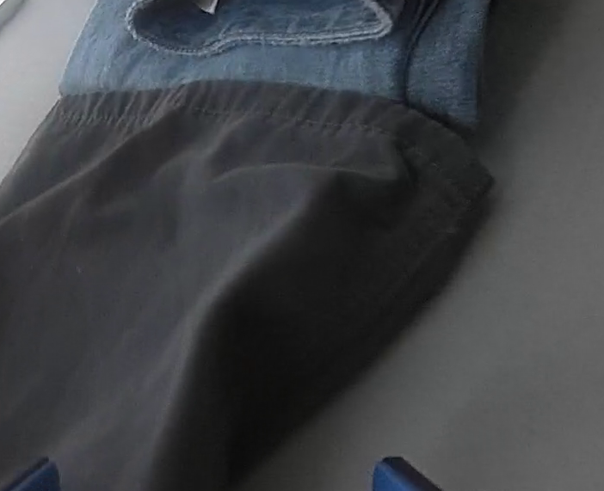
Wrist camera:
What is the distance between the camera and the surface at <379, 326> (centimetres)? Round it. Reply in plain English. The distance from the camera to the surface at <379, 326> is 20 centimeters.
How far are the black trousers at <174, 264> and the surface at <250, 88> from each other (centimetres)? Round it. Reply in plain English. In the real scene, the black trousers at <174, 264> and the surface at <250, 88> are separated by 9 centimeters, point to point.
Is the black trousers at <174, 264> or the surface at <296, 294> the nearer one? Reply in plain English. Measured from the camera, the closer of the black trousers at <174, 264> and the surface at <296, 294> is the surface at <296, 294>.
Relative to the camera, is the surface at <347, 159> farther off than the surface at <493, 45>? No
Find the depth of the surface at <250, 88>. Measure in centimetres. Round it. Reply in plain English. From where the picture was taken, the surface at <250, 88> is about 27 centimeters away.
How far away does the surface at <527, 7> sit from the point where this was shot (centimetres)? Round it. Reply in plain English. The surface at <527, 7> appears at a camera distance of 29 centimeters.
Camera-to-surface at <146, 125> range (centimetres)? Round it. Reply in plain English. From the look of it, the surface at <146, 125> is 29 centimeters from the camera.
